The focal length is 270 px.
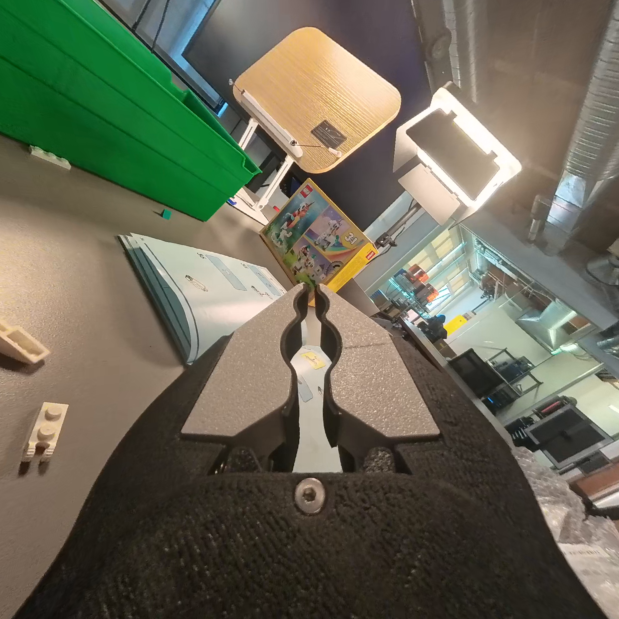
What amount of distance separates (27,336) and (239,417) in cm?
11.5

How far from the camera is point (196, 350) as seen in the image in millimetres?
179

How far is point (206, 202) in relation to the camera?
0.342 m

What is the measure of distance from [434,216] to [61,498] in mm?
839

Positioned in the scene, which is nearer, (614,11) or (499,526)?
(499,526)

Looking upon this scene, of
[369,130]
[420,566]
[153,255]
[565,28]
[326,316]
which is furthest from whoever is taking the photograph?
[565,28]

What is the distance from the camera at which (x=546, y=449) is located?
1.528 metres

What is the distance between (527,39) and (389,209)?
101.45 inches

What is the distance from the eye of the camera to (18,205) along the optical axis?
16.9cm

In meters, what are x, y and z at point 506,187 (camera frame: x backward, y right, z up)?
(-4.208, 3.121, 1.933)

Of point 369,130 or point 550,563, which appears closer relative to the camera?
point 550,563

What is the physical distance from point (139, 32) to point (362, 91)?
2521mm

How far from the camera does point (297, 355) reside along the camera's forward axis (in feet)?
0.854

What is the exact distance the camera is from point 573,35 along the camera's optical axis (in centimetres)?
209.7

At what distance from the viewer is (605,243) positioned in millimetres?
3558

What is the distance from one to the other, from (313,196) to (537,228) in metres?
4.648

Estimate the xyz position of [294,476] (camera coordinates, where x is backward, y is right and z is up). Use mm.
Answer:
(-53, -3, -33)

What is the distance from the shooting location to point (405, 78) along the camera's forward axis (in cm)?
157.2

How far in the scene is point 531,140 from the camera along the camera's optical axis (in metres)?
3.183

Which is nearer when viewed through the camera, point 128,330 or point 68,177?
point 128,330

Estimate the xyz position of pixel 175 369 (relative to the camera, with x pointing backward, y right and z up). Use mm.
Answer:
(-168, -83, -37)

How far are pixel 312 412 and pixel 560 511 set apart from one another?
45.3 centimetres

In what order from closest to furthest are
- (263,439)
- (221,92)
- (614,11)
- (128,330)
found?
1. (263,439)
2. (128,330)
3. (221,92)
4. (614,11)
